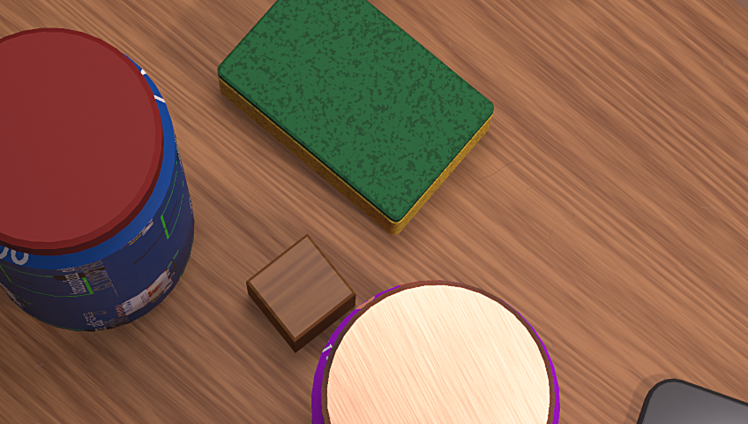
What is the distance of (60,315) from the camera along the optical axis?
90.9 centimetres

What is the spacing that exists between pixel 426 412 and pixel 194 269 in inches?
6.21

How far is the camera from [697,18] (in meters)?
0.977

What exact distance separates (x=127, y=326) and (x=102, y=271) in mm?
114

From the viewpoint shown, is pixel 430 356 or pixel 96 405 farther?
pixel 96 405

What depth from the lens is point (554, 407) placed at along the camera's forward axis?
2.728 feet

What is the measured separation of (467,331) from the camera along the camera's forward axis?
2.736 ft

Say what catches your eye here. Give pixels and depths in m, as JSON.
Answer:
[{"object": "sponge", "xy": [356, 102], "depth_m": 0.935}]

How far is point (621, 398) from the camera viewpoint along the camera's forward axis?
946mm

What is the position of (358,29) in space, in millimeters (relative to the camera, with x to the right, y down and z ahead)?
(-6, -69, 941)

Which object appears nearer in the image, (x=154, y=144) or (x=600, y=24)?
(x=154, y=144)

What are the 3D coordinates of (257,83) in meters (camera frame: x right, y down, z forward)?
(-0.044, -0.048, 0.935)

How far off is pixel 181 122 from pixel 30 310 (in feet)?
0.320

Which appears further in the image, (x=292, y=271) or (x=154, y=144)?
(x=292, y=271)

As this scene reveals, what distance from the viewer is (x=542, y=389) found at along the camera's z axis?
0.831 metres

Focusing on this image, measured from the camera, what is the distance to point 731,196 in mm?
963

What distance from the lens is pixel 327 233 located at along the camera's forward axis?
3.138 feet

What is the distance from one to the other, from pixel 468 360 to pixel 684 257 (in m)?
0.156
